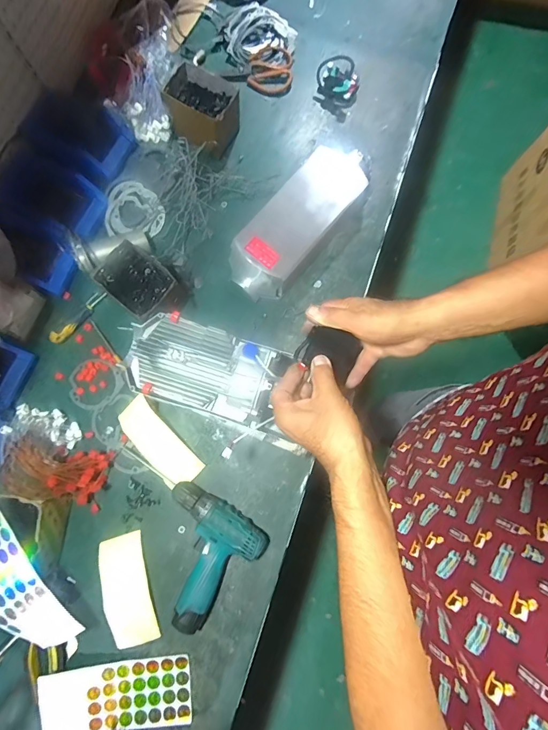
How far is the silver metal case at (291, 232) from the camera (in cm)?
75.4
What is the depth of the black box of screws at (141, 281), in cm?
71.1
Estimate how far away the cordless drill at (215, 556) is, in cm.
65.3
